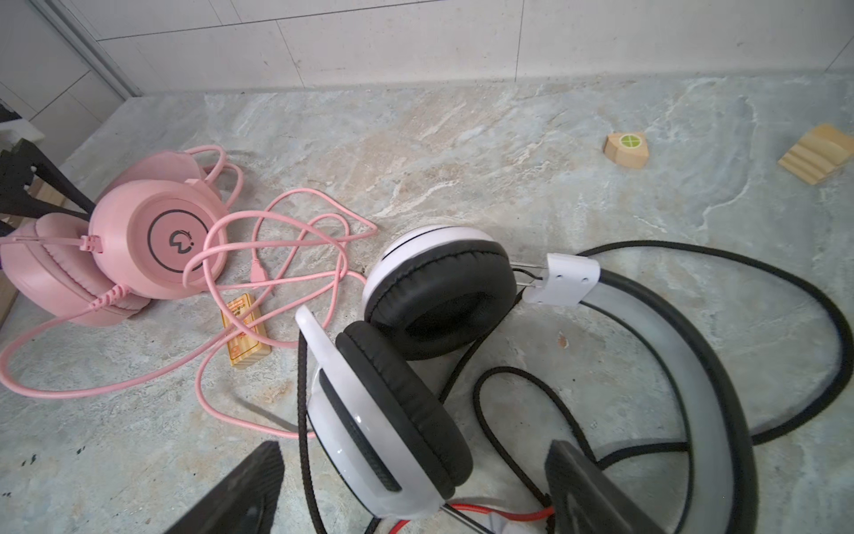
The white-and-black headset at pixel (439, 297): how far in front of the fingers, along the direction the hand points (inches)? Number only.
3
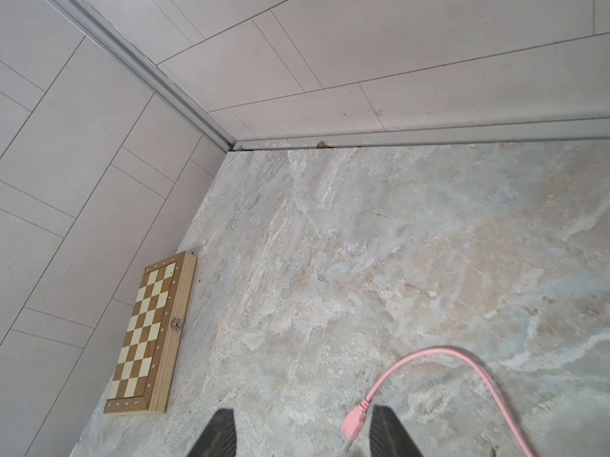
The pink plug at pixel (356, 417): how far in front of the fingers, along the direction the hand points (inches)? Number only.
6
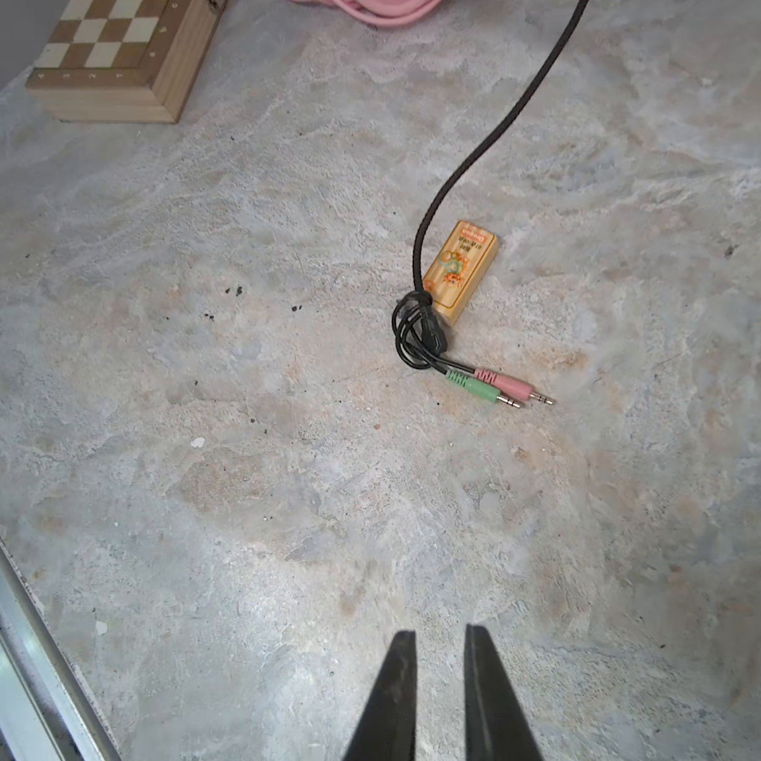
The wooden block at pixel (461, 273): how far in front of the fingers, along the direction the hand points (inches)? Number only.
8
